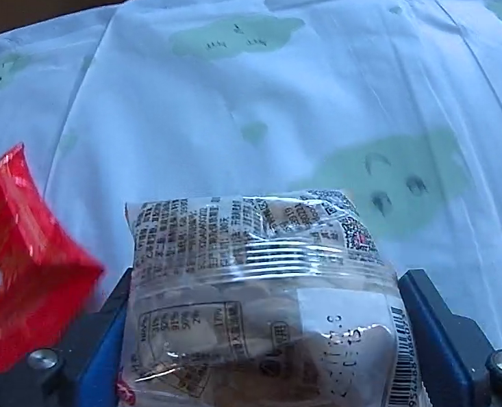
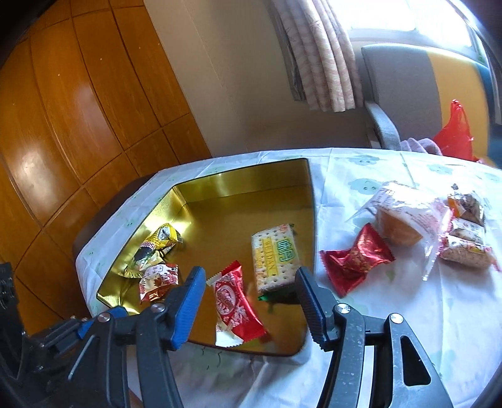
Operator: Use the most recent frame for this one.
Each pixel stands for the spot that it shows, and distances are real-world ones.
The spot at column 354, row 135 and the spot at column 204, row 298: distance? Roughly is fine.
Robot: Just about 132 centimetres.
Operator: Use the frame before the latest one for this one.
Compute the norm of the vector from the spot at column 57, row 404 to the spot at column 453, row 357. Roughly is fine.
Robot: About 8 centimetres apart.
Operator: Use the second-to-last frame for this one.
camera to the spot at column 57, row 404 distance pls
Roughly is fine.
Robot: The depth is 7 centimetres.
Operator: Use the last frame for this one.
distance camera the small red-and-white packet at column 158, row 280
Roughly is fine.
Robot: About 21 centimetres.
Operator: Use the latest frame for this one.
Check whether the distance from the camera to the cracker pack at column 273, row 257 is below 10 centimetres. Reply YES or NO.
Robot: NO
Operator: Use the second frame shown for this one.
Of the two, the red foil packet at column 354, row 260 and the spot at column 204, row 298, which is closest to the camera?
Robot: Closer: the red foil packet at column 354, row 260
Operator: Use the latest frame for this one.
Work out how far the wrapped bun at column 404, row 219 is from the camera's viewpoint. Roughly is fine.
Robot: That's 15 centimetres.
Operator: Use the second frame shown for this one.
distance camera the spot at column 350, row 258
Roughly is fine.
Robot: Depth: 17 centimetres.
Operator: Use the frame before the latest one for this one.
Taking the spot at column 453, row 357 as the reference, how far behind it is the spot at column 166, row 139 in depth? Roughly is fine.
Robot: Approximately 11 centimetres.
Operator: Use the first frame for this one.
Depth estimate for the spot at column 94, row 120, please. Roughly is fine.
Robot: Estimated at 19 centimetres.
